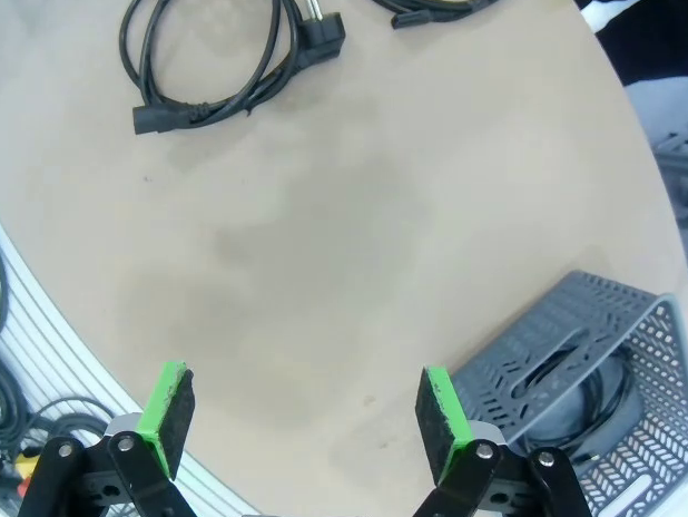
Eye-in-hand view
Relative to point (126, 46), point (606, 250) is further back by 6.3 centimetres.
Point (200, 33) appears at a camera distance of 30.0 centimetres.
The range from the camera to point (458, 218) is 33.6 centimetres.
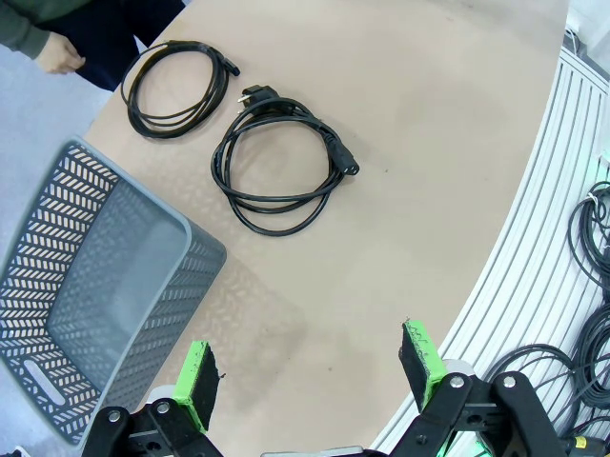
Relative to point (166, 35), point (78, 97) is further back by 96.1 centimetres.
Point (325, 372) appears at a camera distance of 38.0 centimetres.
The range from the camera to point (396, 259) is 39.1 centimetres.
